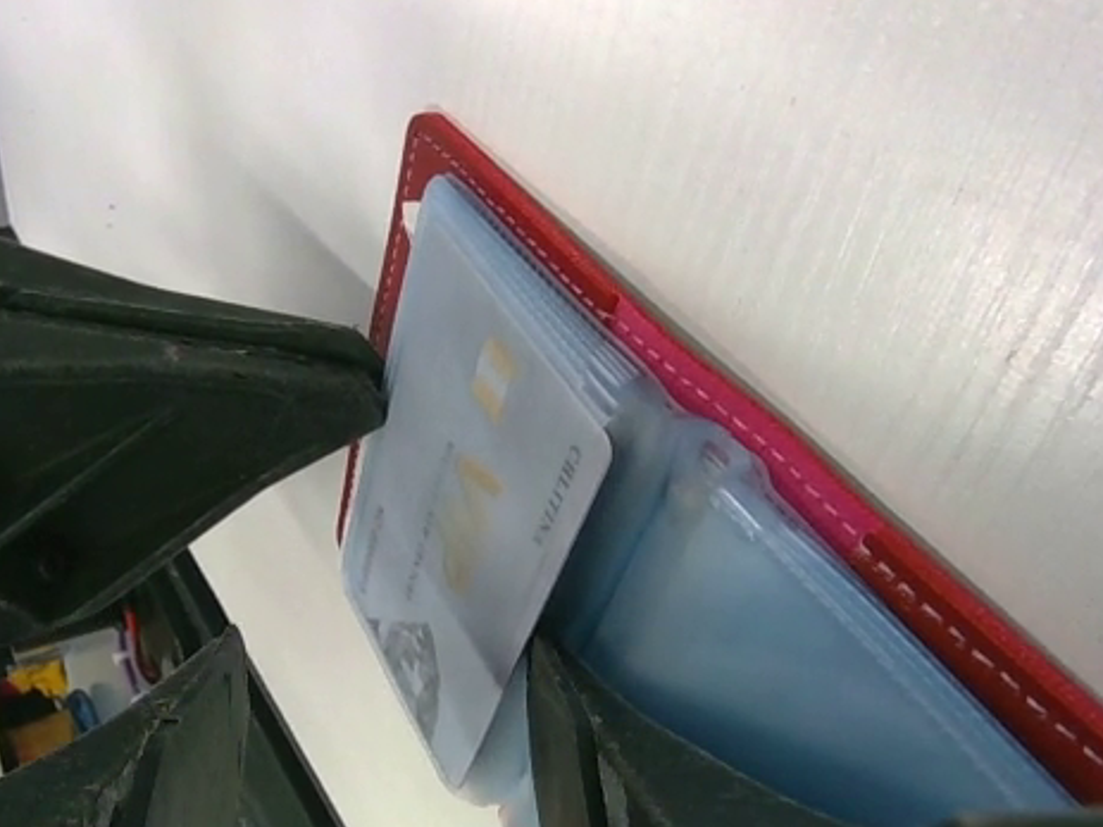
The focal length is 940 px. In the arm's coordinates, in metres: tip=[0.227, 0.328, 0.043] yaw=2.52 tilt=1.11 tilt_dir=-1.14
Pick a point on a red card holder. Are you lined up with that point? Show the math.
Red card holder: pixel (1070, 732)
Where the gripper would land if lowered straight down: (467, 635)
Error right in the picture: about 0.085 m
Error up in the picture: about 0.028 m, ignoring height (the point only appears below the landing spot because of the viewpoint)
Picture right, in the arm's axes = (cos(yaw), sin(yaw)) = (cos(2.52), sin(2.52)) = (-0.813, 0.582)
Picture up, in the arm's axes = (-sin(yaw), cos(yaw)) = (-0.582, -0.813)
Move = error right * picture right + error up * picture up = 0.085 * (-0.813, 0.582) + 0.028 * (-0.582, -0.813) = (-0.085, 0.027) m
Target = tip + move = (0.227, 0.328) + (-0.085, 0.027) = (0.142, 0.355) m
Distance to move = sqrt((-0.085)^2 + 0.027^2) = 0.089 m
Lined up (within 0.02 m)? 0.089 >= 0.02, so no
